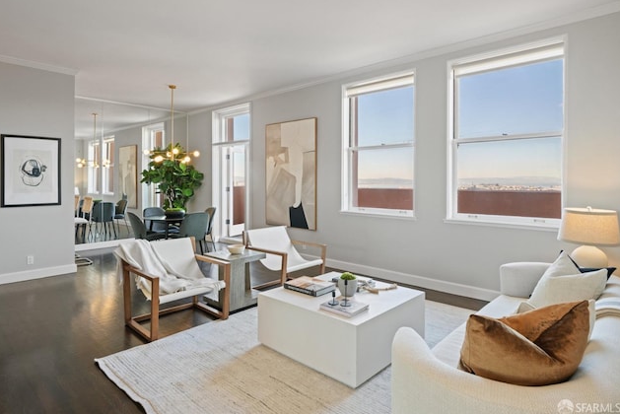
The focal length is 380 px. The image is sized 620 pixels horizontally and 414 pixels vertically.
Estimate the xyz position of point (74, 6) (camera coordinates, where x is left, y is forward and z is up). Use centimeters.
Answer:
(208, 332, 177)

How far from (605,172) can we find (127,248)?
437 cm

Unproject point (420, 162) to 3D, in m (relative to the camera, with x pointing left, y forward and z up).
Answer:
(-1.35, 4.63, 0.55)

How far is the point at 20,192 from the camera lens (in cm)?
484

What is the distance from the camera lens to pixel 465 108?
437cm

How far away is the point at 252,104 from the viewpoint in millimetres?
6736

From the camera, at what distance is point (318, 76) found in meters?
5.50

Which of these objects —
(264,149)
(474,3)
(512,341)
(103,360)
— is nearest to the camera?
(512,341)

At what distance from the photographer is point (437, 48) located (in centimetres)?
437

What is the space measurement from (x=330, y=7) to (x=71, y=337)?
3578 millimetres

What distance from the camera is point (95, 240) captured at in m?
6.68

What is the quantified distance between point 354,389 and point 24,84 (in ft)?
17.6

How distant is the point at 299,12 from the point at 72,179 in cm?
397

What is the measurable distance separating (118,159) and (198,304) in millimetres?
4378

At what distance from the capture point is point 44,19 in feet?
11.8

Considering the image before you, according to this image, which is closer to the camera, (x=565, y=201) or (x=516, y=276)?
(x=516, y=276)

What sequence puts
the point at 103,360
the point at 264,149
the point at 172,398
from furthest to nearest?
the point at 264,149
the point at 103,360
the point at 172,398

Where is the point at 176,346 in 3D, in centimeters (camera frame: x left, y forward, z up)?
(104, 294, -109)

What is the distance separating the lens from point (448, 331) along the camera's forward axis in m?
3.26

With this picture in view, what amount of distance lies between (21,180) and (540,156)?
615 centimetres

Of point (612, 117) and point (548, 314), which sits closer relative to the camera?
point (548, 314)

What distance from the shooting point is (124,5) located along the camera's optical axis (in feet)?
10.9

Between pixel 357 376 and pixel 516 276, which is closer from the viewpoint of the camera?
pixel 357 376
